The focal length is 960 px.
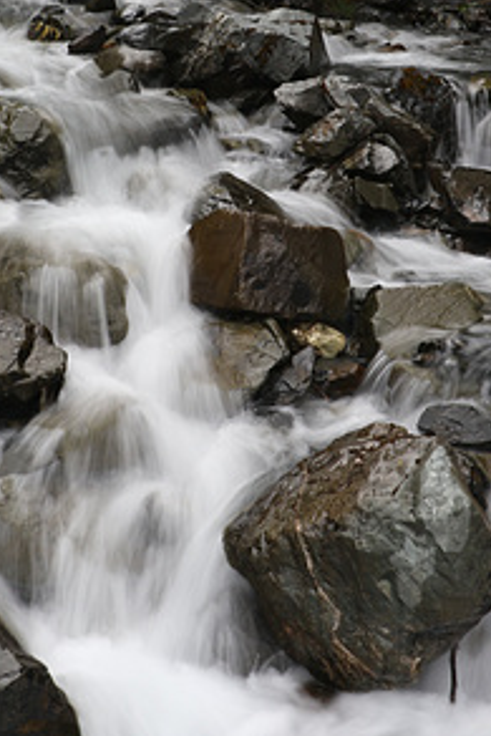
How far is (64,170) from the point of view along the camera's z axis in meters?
6.81

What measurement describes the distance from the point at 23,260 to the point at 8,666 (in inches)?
113

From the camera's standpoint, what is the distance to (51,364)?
192 inches

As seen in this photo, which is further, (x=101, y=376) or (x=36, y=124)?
(x=36, y=124)

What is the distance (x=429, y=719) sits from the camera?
3.96 m

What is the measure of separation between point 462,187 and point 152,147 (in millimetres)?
2342

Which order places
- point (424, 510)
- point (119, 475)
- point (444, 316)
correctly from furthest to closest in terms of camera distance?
1. point (444, 316)
2. point (119, 475)
3. point (424, 510)

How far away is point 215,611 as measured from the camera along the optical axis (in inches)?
171

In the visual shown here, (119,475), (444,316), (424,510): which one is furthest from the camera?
(444,316)

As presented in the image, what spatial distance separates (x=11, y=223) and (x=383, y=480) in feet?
11.4

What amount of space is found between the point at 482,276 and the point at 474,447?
193cm

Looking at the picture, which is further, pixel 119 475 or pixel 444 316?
pixel 444 316

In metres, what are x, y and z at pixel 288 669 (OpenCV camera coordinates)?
(0.16, 1.20, 4.15)

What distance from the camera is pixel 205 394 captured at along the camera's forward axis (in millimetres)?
5258

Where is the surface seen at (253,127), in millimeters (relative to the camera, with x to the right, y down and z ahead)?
(66, -2040, 7983)

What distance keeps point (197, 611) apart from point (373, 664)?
2.82ft

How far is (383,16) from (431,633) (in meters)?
9.01

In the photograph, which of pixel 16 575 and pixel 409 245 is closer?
pixel 16 575

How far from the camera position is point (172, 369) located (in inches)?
212

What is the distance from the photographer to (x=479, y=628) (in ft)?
13.8

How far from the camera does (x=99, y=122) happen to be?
728 cm

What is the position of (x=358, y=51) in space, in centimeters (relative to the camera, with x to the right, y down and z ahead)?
(121, -335, 995)

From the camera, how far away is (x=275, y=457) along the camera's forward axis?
194 inches
